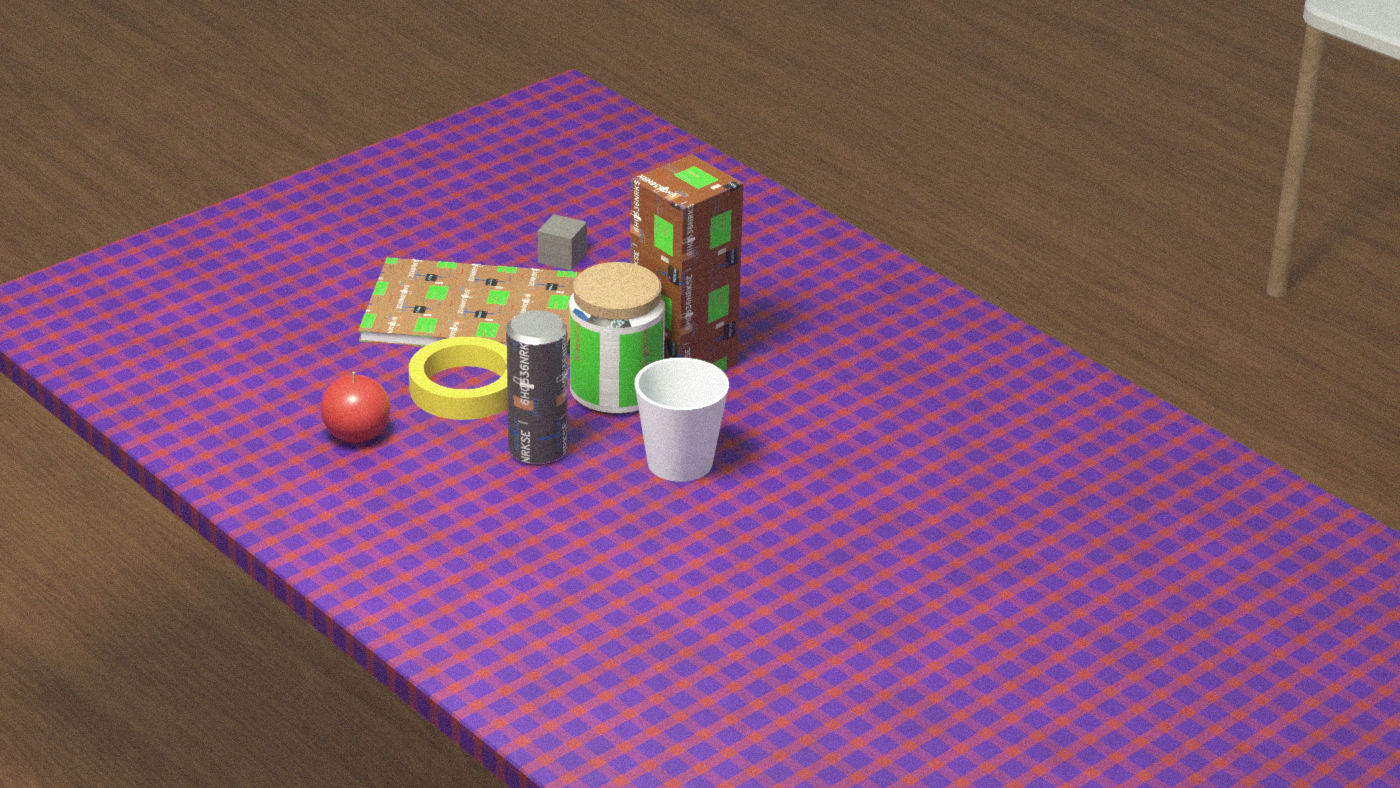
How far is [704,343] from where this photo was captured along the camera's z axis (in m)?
2.690

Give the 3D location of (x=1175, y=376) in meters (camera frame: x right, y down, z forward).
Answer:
(0.660, -0.024, 4.061)

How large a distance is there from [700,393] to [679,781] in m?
0.459

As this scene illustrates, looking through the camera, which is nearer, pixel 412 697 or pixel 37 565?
pixel 412 697

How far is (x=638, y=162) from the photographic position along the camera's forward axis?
10.030ft

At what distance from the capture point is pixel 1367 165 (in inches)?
180.19

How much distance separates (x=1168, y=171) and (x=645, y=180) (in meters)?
2.076

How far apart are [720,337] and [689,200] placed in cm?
16.0

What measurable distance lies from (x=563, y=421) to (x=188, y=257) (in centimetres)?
51.0

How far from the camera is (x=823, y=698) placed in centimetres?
233.3

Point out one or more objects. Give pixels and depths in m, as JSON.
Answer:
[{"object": "book", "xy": [459, 300], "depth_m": 2.799}, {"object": "cube", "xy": [562, 242], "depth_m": 2.859}]

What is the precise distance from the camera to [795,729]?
230.1 cm

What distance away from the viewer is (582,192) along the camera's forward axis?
3002 millimetres

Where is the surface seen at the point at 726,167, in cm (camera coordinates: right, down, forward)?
(2.8, -23.6, 305.2)

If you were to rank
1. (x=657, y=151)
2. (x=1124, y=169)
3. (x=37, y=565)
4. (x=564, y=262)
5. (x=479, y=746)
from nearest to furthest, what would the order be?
(x=479, y=746) → (x=564, y=262) → (x=657, y=151) → (x=37, y=565) → (x=1124, y=169)

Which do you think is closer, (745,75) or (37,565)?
(37,565)

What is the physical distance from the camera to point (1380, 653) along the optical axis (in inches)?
94.35

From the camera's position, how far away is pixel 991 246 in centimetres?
434.5
